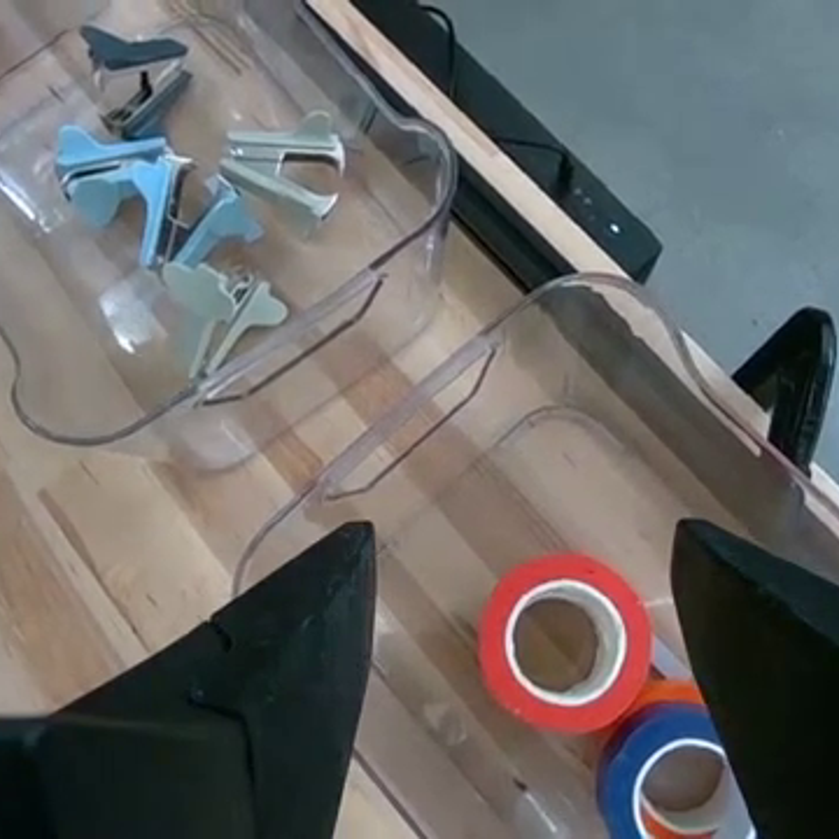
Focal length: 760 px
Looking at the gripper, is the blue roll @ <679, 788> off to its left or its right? right
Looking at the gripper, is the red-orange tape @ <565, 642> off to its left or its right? right
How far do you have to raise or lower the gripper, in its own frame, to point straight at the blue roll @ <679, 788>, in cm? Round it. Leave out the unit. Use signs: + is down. 18
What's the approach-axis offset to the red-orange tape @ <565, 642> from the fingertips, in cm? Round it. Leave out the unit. 16
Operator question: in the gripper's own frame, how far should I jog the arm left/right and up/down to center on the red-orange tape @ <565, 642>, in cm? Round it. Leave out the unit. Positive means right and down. [3, 14]
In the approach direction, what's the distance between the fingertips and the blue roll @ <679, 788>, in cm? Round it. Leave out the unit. 12
